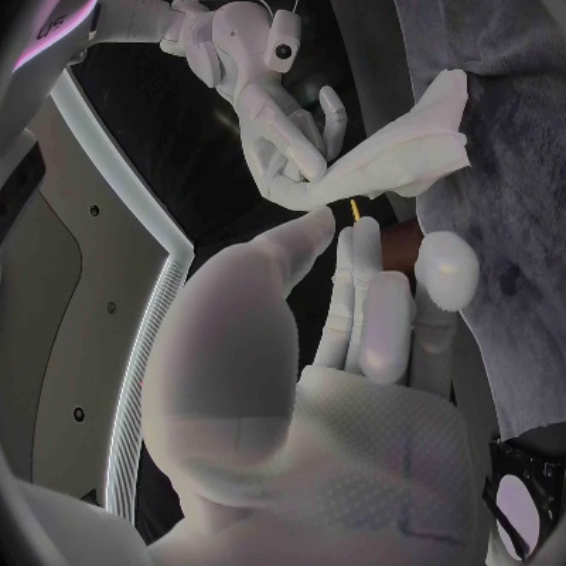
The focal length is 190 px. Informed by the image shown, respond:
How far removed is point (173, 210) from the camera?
149.6cm

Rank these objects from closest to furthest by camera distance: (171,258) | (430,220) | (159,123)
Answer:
(430,220), (159,123), (171,258)

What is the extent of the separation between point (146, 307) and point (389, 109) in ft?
5.42

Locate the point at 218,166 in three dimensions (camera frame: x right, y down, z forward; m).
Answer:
(-0.423, -0.592, 1.117)

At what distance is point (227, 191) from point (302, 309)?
0.86 meters

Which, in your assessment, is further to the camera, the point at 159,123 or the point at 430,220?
the point at 159,123

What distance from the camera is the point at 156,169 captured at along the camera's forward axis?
3.979 ft

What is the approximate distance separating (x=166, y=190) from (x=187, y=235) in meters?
0.40

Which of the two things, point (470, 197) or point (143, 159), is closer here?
point (470, 197)

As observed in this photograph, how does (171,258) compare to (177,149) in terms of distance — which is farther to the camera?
(171,258)

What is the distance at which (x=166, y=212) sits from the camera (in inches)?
58.63

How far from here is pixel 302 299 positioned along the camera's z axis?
87.4cm

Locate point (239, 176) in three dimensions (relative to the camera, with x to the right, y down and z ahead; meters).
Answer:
(-0.285, -0.543, 1.149)

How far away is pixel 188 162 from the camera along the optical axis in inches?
44.30

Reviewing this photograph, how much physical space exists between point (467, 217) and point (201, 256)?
65.58 inches

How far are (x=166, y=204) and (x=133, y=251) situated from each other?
43.8 centimetres

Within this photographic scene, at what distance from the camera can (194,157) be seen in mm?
1097

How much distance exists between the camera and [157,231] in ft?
4.62

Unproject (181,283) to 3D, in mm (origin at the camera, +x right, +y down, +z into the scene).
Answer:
(-849, 7, 1503)

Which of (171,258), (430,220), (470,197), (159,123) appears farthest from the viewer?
(171,258)

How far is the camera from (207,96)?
2.665ft

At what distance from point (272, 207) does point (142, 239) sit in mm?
1055

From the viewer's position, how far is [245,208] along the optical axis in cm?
132.5
